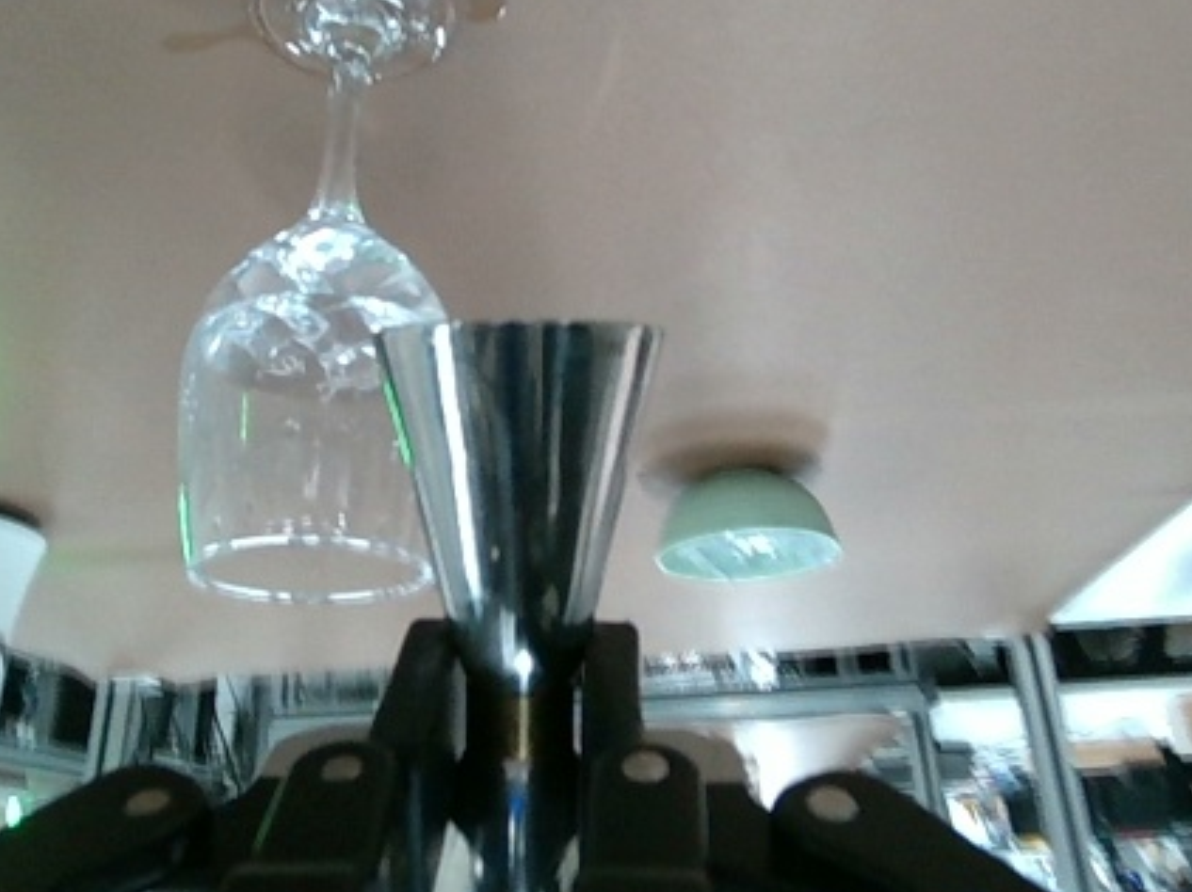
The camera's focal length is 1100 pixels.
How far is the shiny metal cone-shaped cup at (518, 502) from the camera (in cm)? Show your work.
Actual size ~ 4.7 cm
Opposite edges: (518, 323), (518, 690)
Size in the image = 690 - 323 = 367 px
Distance = focal length * actual size / size in the image = 1100 * 4.7 / 367 = 14.1 cm
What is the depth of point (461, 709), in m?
0.145
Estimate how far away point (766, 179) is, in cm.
47.5
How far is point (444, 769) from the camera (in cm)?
14.3
